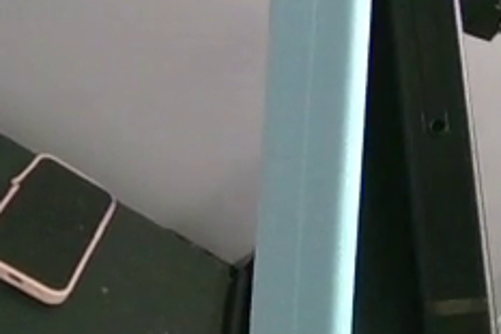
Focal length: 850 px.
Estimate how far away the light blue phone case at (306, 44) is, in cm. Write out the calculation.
Actual size: about 1.0 cm
Opposite edges: (270, 43), (367, 47)
Apparent size = sqrt((367 - 270)^2 + (47 - 43)^2) = 97 px
Depth = focal length * actual size / apparent size = 850 * 1.0 / 97 = 8.8 cm
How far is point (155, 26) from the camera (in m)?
0.733
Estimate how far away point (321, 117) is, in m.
0.088
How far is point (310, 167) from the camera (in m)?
0.088
